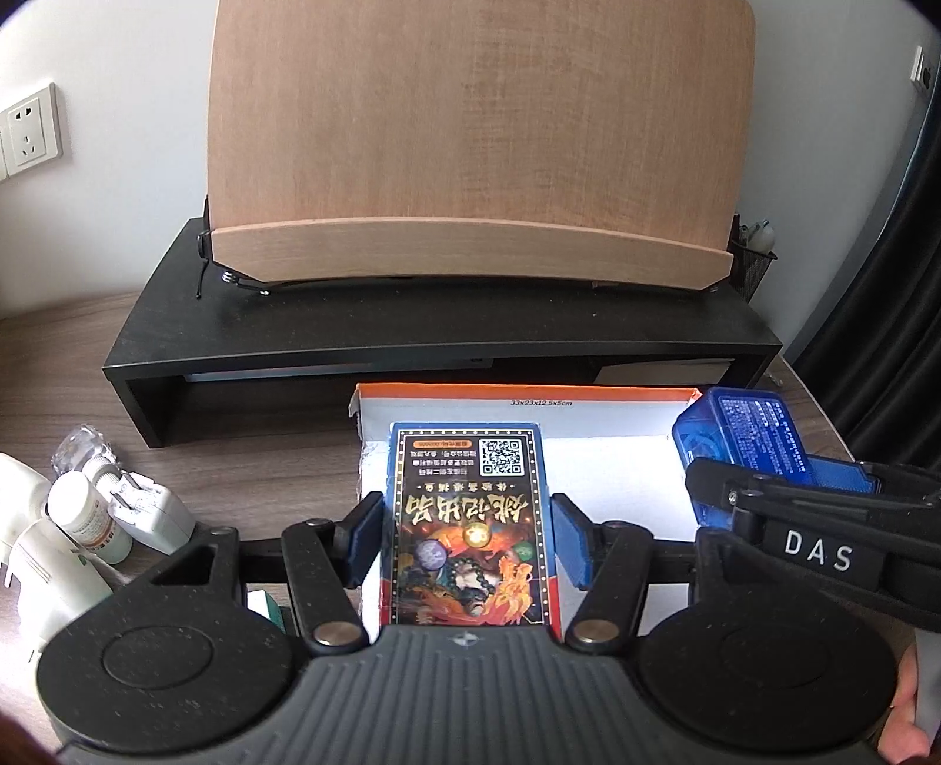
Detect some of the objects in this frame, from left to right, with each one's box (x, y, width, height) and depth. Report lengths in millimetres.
white plastic bottle: [82, 457, 113, 97]; 173 mm
black monitor stand: [103, 218, 678, 229]; 210 mm
wooden board: [208, 0, 546, 250]; 236 mm
wooden board: [212, 218, 520, 72]; 239 mm
white cardboard box: [349, 383, 350, 257]; 292 mm
blue box: [672, 387, 204, 141]; 159 mm
black mesh pen holder: [728, 241, 49, 61]; 408 mm

